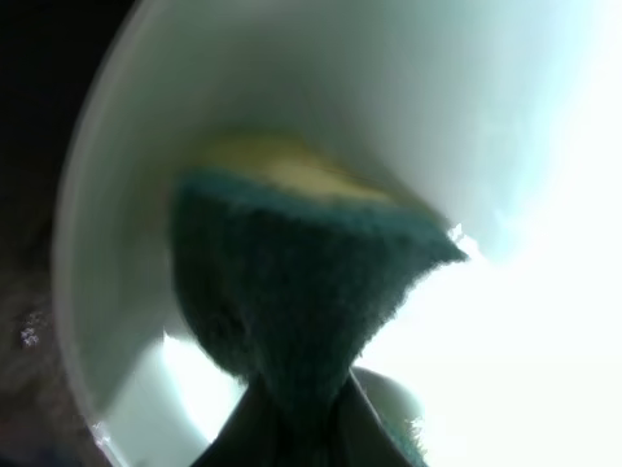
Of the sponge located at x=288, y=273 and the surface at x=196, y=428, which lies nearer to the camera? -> the sponge located at x=288, y=273
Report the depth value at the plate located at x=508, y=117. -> 9 centimetres
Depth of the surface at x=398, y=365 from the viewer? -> 11 centimetres
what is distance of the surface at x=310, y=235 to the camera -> 8 centimetres
